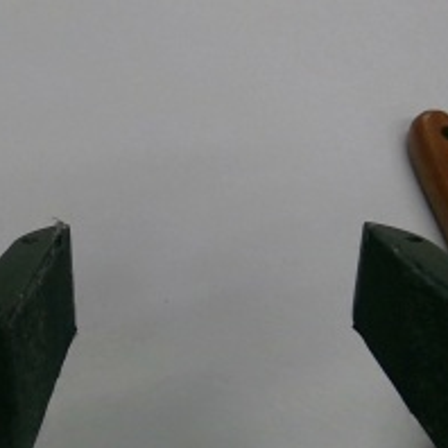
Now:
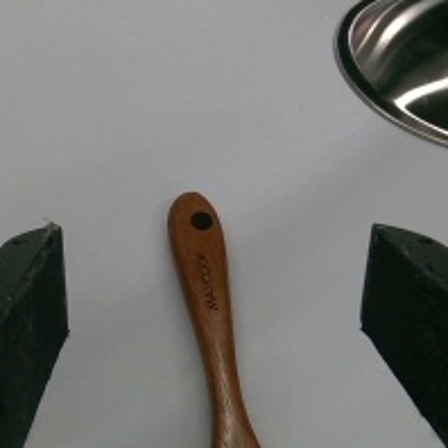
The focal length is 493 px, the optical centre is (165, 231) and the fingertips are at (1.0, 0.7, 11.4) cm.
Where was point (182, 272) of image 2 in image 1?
[430, 176]
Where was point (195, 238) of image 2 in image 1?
out of view
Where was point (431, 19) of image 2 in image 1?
out of view
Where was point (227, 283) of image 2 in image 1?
out of view
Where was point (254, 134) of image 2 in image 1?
out of view
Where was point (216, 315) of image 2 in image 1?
out of view
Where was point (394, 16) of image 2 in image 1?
out of view
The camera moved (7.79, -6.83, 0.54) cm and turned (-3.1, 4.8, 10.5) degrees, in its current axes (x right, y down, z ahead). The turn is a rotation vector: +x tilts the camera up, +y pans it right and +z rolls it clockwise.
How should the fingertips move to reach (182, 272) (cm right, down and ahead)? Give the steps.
In image 1: (430, 176)
Lens distortion: small
Without the rotation = (430, 176) rotated by (3.1, -4.8, -10.5) degrees = (365, 109)
Shift in x = 365 - 182 = 183 px
Pixels from centre = 365 - 165 = 200 px
Depth = (focal length × move right - pixels from centre × move ahead) / shift = (493 × 7.79 - 200 × 0.54) / 183 = (3840.47 - 108) / 183 = 3732.47 / 183 = 20.4 cm
Right of the camera = (x - centre x) × depth / focal length = (182 - 165) × 20.4 / 493 = 0.7 cm
Down from the camera = (y - centre y) × depth / focal length = (272 - 231) × 20.4 / 493 = 1.7 cm
From the fingertips = (right, down, depth) - fingertips = (0.7, 1.7, 20.4) - (1.0, 0.7, 11.4) = (-0.3, 1.0, 9.0) cm
Is that point where the fingertips would close? no
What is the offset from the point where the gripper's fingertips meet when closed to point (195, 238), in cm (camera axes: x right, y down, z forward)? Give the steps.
In image 1: out of view, so can't triangulate
Estimated depth ≈ 20.2 cm
Right of the camera = (x - centre x) × depth / focal length = (195 - 165) × 20.2 / 493 = 1.2 cm
Down from the camera = (y - centre y) × depth / focal length = (238 - 231) × 20.2 / 493 = 0.3 cm
From the fingertips = (right, down, depth) - fingertips = (1.2, 0.3, 20.2) - (1.0, 0.7, 11.4) = (0.2, -0.4, 8.8) cm
Is that point where the fingertips would close? no
